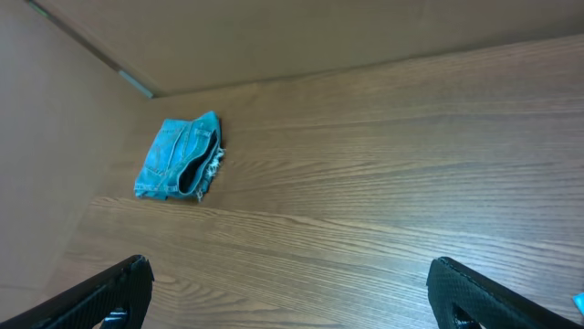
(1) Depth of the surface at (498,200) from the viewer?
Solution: about 44.0 centimetres
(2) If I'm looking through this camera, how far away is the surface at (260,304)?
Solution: about 52.1 centimetres
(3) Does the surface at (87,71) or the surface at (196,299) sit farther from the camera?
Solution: the surface at (87,71)
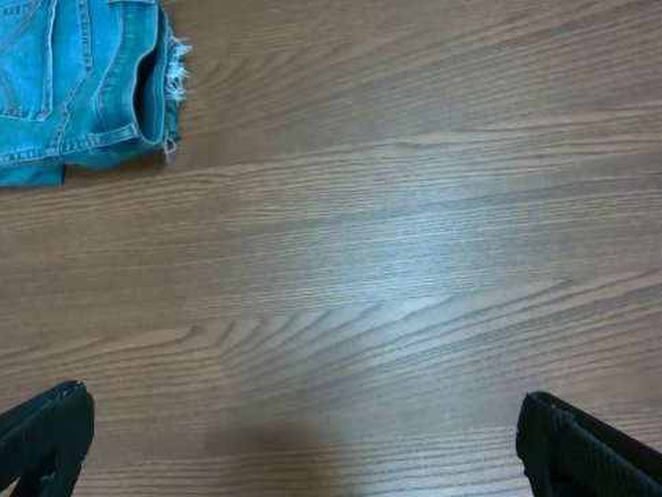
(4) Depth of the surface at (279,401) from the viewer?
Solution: about 41.6 centimetres
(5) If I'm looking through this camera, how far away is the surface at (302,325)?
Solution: about 42.8 centimetres
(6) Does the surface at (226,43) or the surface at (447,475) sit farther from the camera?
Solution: the surface at (226,43)
